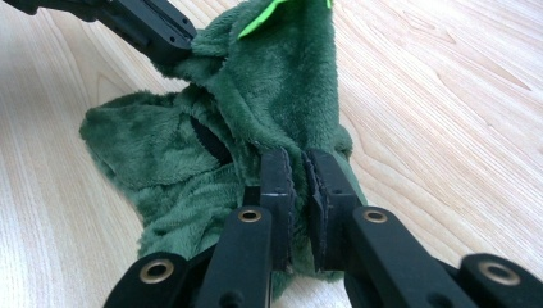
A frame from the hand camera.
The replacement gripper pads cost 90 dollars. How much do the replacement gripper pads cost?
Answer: 90 dollars
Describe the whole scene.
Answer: A fuzzy dark green cloth item with a bright green part at the top lies bunched up on a light wood-grain surface. Black gripper jaws reach in from the bottom of the photo and meet at the cloth. Another black mechanical part comes in from the upper left and touches the cloth too.
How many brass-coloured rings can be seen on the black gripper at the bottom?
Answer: Four
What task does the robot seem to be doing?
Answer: It seems to be handling or folding a soft cloth item on a table.
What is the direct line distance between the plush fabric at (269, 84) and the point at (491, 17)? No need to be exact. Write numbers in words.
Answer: Three hundred four millimetres
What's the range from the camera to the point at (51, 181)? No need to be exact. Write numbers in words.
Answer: One hundred seventy millimetres
